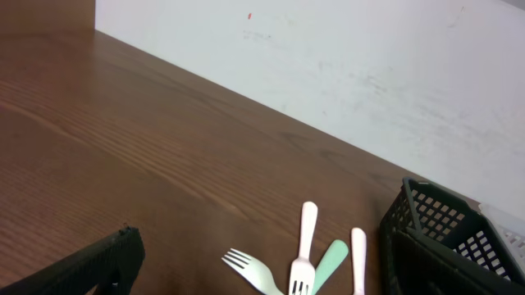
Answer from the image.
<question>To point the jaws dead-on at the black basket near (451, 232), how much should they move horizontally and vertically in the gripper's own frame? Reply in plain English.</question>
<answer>To center the black basket near (451, 232) on the tool axis, the gripper moves 26 centimetres to the right and 19 centimetres down.</answer>
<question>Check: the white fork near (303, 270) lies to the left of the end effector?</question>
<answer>Nope</answer>
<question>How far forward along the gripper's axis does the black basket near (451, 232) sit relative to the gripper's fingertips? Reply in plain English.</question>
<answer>Moving straight along its axis, the tool tip reaches the level of the black basket near (451, 232) after 21 centimetres.</answer>
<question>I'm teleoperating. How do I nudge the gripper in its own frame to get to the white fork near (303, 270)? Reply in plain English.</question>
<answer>The fingertips will meet the white fork near (303, 270) after a gripper-frame move of 4 centimetres to the right, 18 centimetres down and 14 centimetres forward.</answer>
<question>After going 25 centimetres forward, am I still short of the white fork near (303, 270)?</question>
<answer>Nope</answer>
